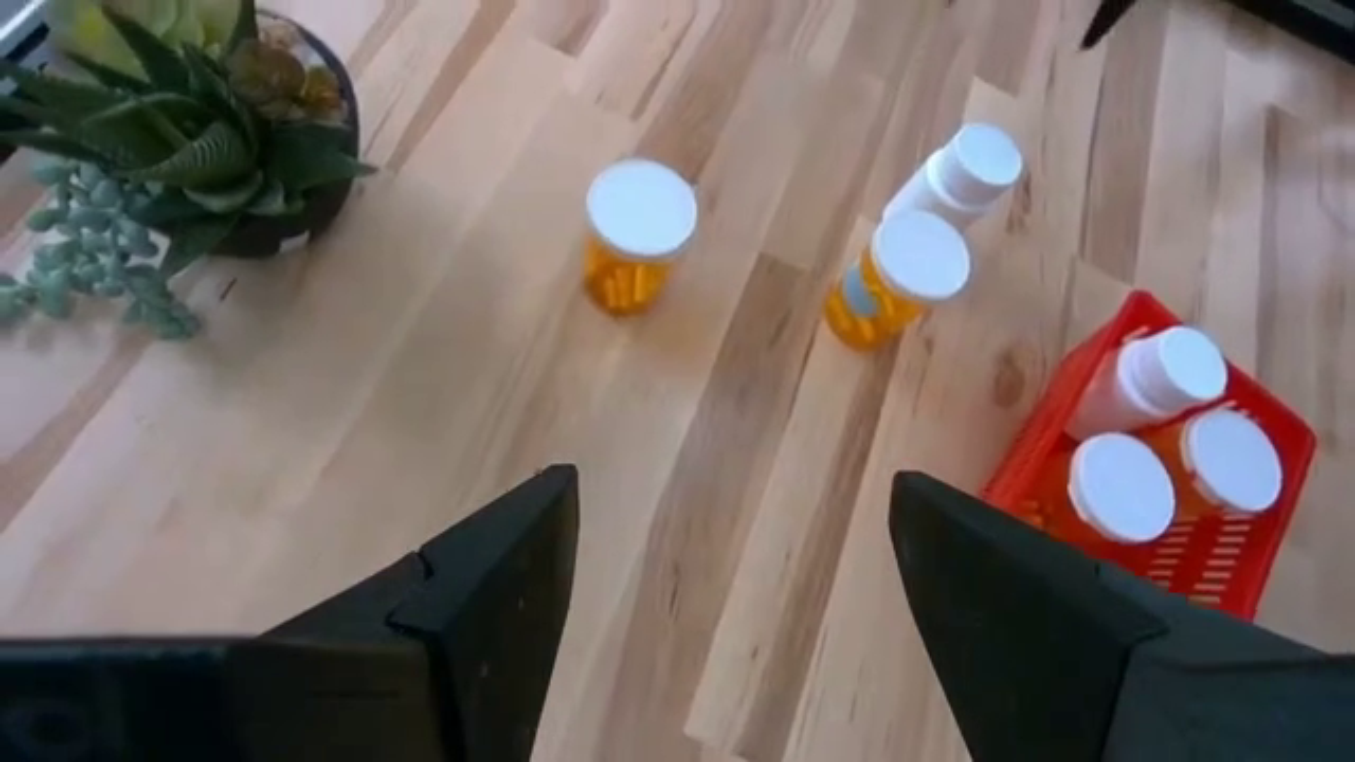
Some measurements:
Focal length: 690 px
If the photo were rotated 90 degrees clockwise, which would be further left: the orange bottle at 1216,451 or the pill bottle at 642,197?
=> The orange bottle
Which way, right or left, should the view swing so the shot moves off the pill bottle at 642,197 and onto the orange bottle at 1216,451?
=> Right
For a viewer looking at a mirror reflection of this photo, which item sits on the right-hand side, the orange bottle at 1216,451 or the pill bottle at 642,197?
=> The pill bottle
